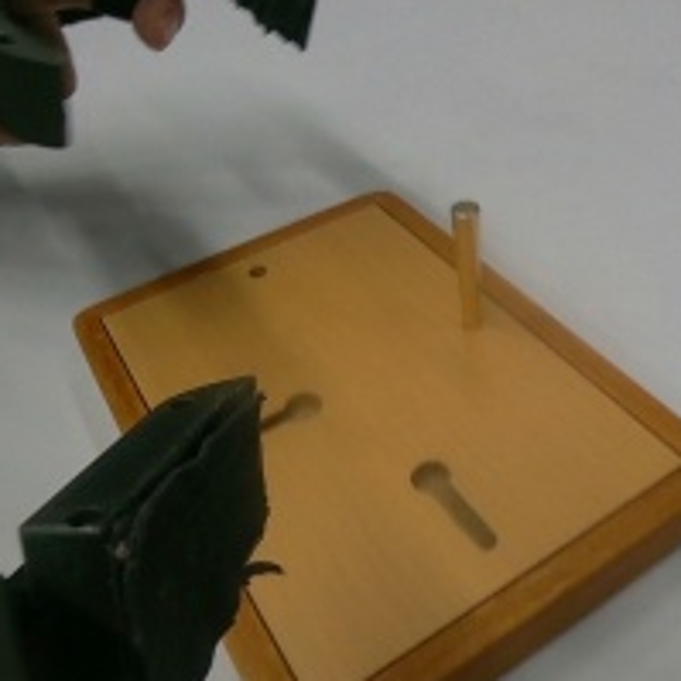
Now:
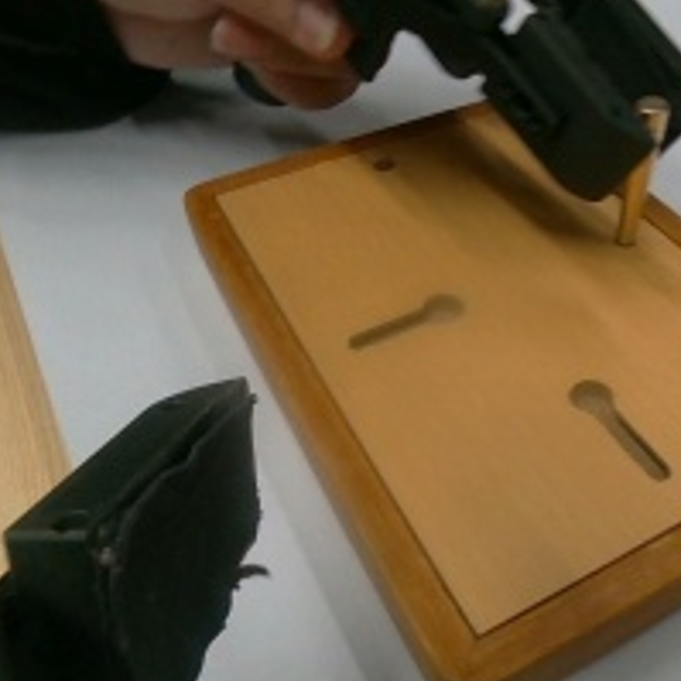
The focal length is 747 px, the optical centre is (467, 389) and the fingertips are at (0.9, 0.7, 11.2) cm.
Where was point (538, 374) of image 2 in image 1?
[385, 459]
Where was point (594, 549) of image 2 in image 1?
[424, 621]
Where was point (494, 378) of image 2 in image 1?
[345, 467]
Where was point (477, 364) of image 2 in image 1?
[330, 456]
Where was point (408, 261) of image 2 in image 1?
[274, 364]
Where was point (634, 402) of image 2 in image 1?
[469, 477]
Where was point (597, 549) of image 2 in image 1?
[426, 621]
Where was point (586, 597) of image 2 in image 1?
[414, 666]
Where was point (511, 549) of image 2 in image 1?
[349, 628]
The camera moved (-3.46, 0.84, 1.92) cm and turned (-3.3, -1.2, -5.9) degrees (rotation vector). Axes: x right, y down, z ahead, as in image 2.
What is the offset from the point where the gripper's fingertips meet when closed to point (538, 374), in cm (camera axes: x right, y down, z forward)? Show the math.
In image 1: (385, 459)
Lens distortion: small
Corrected for the turn = (385, 459) rotated by (3.3, 1.2, 5.9) degrees = (397, 408)
Shift in x = 397 - 538 = -141 px
Pixels from centre = 397 - 467 = -70 px
Depth = (focal length × move right - pixels from centre × move ahead) / shift = (747 × (-3.46) - (-70) × 1.92) / (-141) = (-2584.62 - (-134.4)) / (-141) = -2450.22 / (-141) = 17.4 cm
Right of the camera = (x - centre x) × depth / focal length = (538 - 467) × 17.4 / 747 = 1.7 cm
Down from the camera = (y - centre y) × depth / focal length = (374 - 389) × 17.4 / 747 = -0.3 cm
From the fingertips = (right, down, depth) - fingertips = (1.7, -0.3, 17.4) - (0.9, 0.7, 11.2) = (0.8, -1.0, 6.2) cm
Between the fingers? no
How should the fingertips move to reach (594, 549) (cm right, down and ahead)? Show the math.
In image 1: (424, 621)
Lens distortion: small
Corrected for the turn = (424, 621) rotated by (3.3, 1.2, 5.9) degrees = (419, 570)
Shift in x = 419 - 594 = -175 px
Pixels from centre = 419 - 467 = -48 px
Depth = (focal length × move right - pixels from centre × move ahead) / shift = (747 × (-3.46) - (-48) × 1.92) / (-175) = (-2584.62 - (-92.16)) / (-175) = -2492.46 / (-175) = 14.2 cm
Right of the camera = (x - centre x) × depth / focal length = (594 - 467) × 14.2 / 747 = 2.4 cm
Down from the camera = (y - centre y) × depth / focal length = (549 - 389) × 14.2 / 747 = 3.0 cm
From the fingertips = (right, down, depth) - fingertips = (2.4, 3.0, 14.2) - (0.9, 0.7, 11.2) = (1.5, 2.3, 3.0) cm
Between the fingers? no
